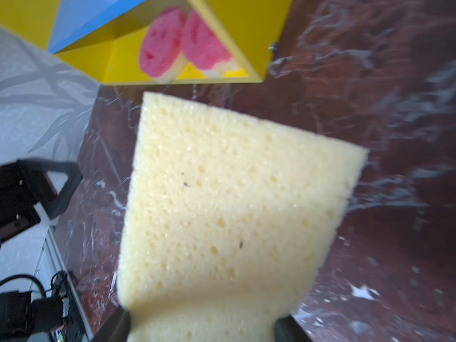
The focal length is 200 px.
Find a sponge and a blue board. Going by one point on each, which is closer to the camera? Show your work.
Sponge: pixel (242, 186), depth ≈ 6.6 cm
Blue board: pixel (82, 15), depth ≈ 28.9 cm
Compare the depths: 6.6 < 28.9
Closer: sponge
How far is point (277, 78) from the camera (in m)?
0.23
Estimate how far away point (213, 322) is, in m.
0.08
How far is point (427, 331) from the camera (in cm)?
12.9
